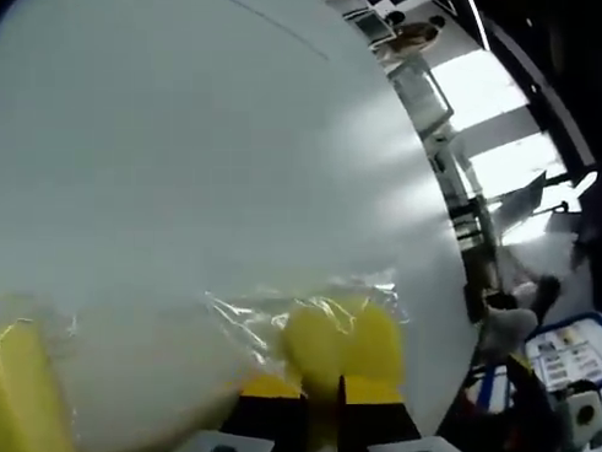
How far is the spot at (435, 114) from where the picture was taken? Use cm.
113.7
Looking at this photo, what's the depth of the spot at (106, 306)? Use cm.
7.6
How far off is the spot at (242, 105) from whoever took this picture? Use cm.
17.3
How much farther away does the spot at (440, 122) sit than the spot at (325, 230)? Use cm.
96.5
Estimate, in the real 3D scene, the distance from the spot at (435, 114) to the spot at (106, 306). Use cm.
144.8
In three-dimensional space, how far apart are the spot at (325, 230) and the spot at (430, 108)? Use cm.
128.7
